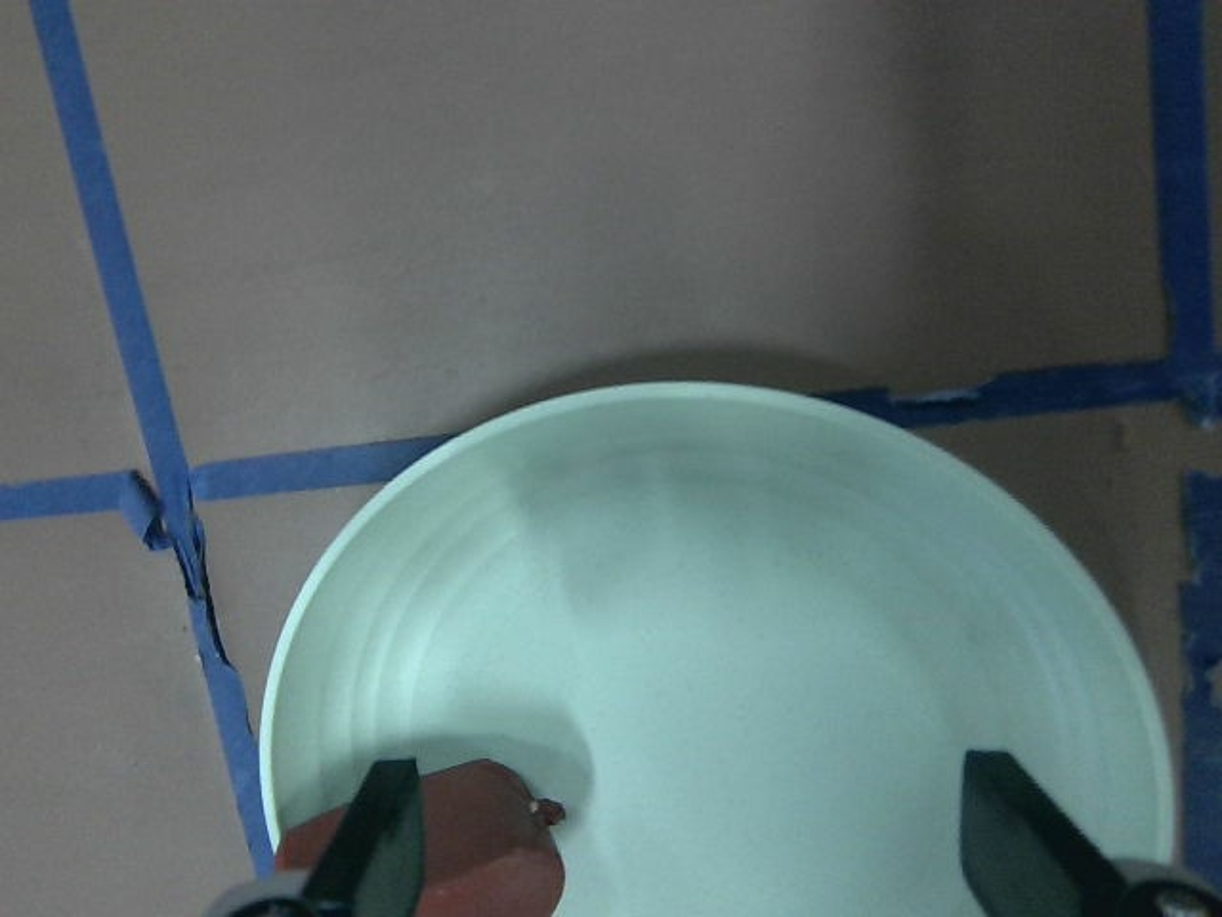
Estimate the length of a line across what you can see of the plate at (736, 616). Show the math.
Real size ~ 17.8 cm
Opposite edges: (277, 649), (1133, 649)
Size in the image = 1133 - 277 = 856 px
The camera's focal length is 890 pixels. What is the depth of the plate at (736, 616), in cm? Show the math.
Depth = focal length * real size / size in the image = 890 * 17.8 / 856 = 18.5 cm
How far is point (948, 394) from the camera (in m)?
0.191
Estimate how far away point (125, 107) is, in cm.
20.4
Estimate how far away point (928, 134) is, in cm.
18.0
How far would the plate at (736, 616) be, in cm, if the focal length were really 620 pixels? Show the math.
Depth = focal length * real size / size in the image = 620 * 17.8 / 856 = 12.9 cm
